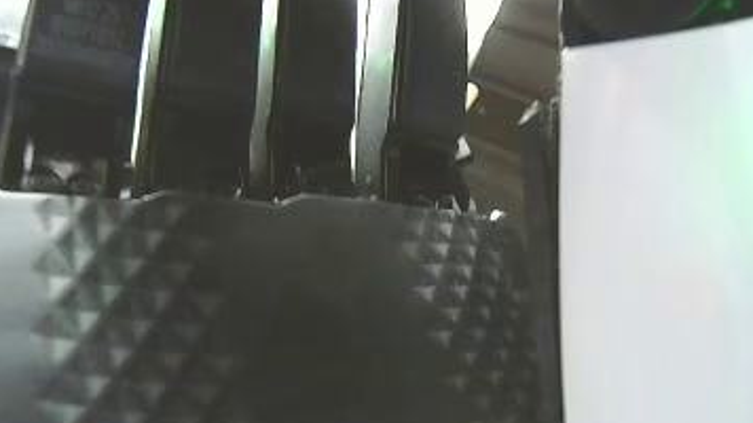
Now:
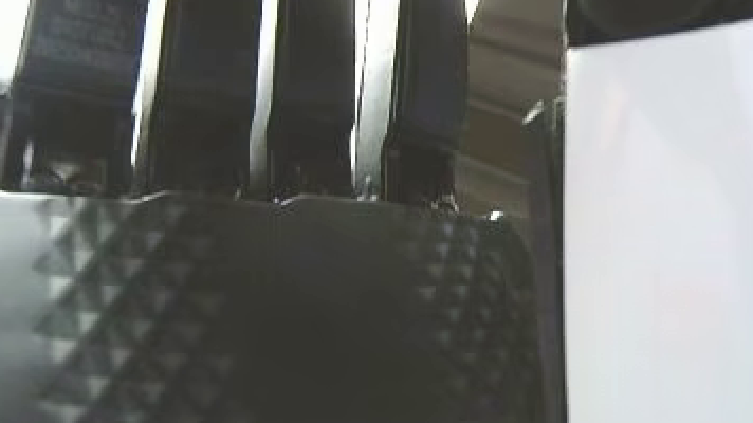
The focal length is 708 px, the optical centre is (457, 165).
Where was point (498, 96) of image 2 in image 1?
[518, 81]
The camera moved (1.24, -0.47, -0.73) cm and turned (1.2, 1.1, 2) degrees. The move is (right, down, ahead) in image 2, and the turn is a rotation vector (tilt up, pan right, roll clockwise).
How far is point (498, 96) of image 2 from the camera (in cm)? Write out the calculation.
Same point in image 1: (518, 81)
Lens distortion: small
With the camera's turn undone = (518, 81) rotated by (-1.2, -1.1, -2) degrees = (502, 94)
Shift in x = 502 − 498 = 4 px, too small to triangulate
Depth by eye ≈ 233.0 cm
